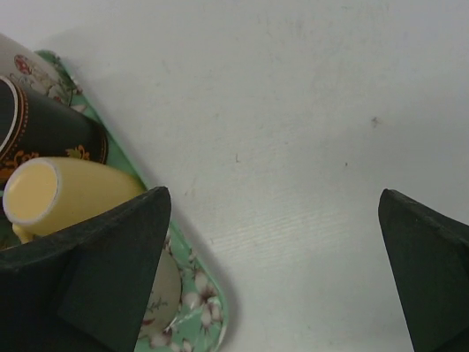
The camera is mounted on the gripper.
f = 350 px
Q: Advance the TCP 0.049 m along its approach direction: would it remain short of the pale yellow cup at [51, 193]? Answer yes or no.
A: yes
Q: Is the separation between the dark cup at [40, 126] and the tool tip below 0.57 m? Answer yes or no.
A: yes
Q: Quick one: lateral offset from the jaws to the pale yellow cup at [51, 193] in metres?
A: left 0.180 m
Q: Is the mug at [22, 65] left or right of the gripper, and by how much in metres?
A: left 0.278 m
